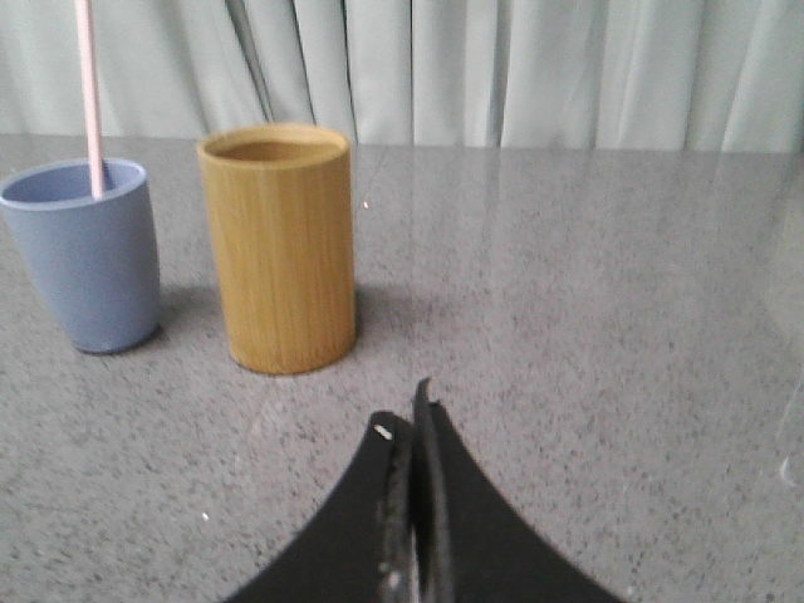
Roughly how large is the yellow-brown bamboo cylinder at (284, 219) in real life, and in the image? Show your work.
Physical size ≈ 14.6 cm
Opposite edges: (270, 125), (307, 369)
Apparent size = sqrt((307 - 270)^2 + (369 - 125)^2) = 247 px
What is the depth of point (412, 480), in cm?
9.6
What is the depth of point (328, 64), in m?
0.737
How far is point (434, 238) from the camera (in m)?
0.533
